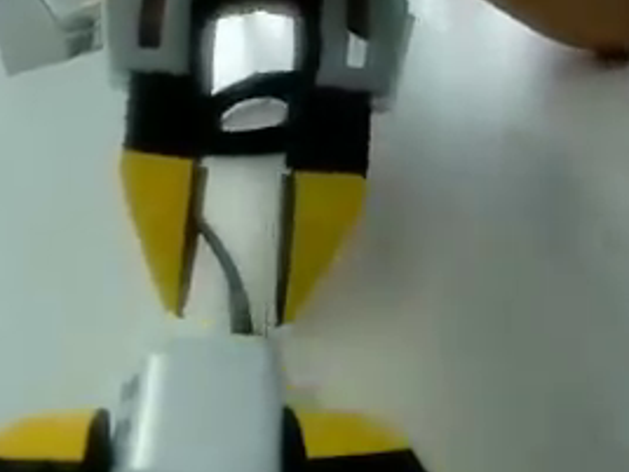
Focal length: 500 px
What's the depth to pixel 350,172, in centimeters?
About 13.6 cm from the camera.
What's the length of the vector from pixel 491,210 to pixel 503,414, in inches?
My estimate is 3.8 in.
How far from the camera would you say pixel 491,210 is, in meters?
The depth is 0.199 m.
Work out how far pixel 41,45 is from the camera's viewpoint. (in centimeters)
Estimated at 403.4 cm.
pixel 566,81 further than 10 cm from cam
Yes.
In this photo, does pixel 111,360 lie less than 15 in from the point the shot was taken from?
Yes.
